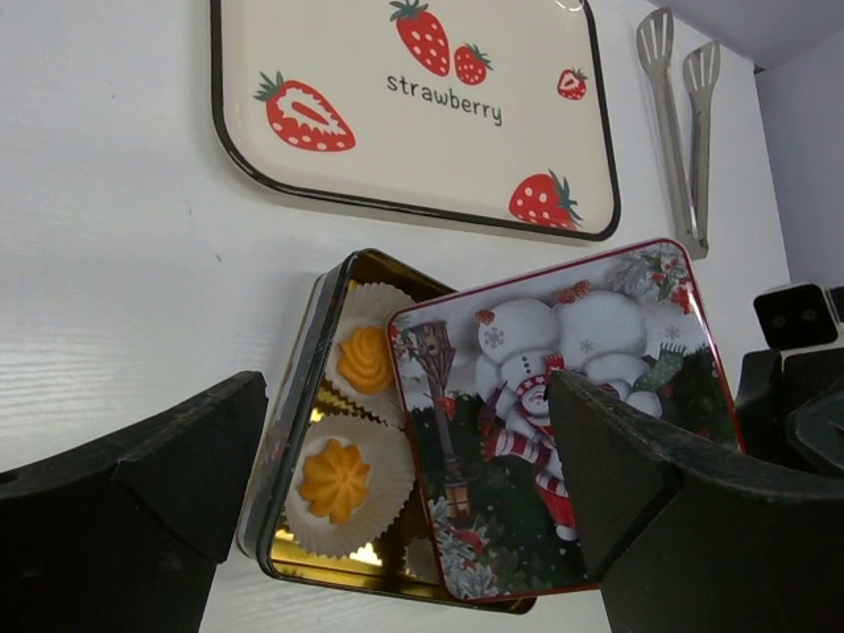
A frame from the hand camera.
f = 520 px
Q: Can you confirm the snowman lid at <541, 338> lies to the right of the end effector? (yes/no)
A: Yes.
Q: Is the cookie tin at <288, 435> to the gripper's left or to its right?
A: I'd say left.
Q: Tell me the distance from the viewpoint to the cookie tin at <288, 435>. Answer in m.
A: About 0.254 m.
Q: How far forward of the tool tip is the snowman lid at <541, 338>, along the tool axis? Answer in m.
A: 0.081 m or so.
